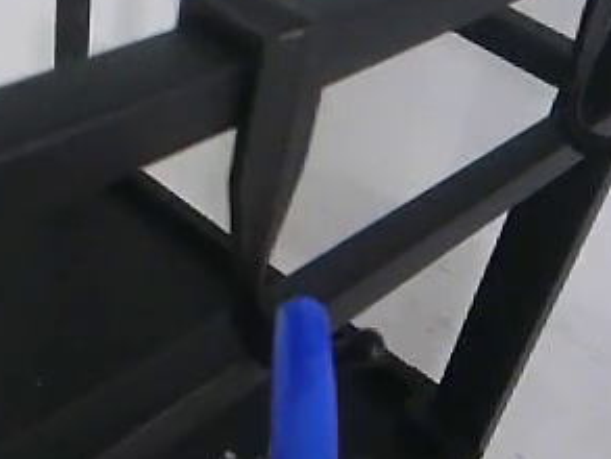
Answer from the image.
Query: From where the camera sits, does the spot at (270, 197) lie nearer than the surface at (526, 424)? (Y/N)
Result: Y
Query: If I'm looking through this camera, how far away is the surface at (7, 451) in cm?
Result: The depth at the surface at (7, 451) is 14.3cm.
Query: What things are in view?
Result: A blue rounded rod-like tip, a black frame with bars and a curved bracket, and a pale surface behind them.
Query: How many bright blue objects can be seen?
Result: One
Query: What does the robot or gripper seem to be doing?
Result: Reaching toward a dark frame
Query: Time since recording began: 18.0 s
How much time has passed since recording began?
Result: 18.0 s
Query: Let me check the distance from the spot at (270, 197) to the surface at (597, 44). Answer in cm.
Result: A straight line from the spot at (270, 197) to the surface at (597, 44) would be 10.0cm long.
